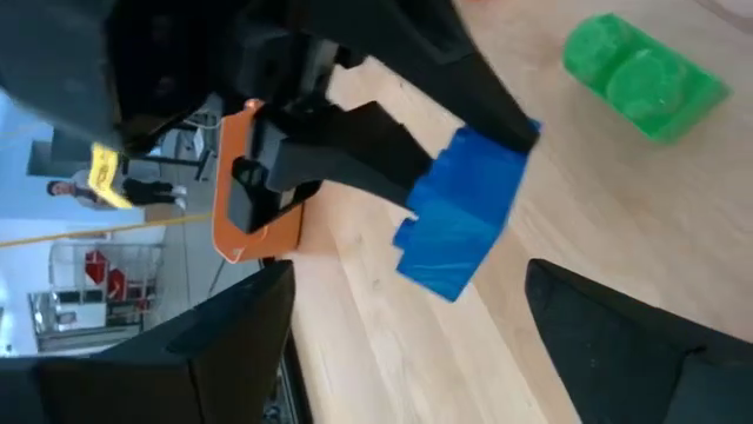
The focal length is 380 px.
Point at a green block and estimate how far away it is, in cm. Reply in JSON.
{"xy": [660, 90], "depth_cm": 14.8}
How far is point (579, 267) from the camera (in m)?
0.204
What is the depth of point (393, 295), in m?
0.335
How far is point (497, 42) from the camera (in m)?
0.257
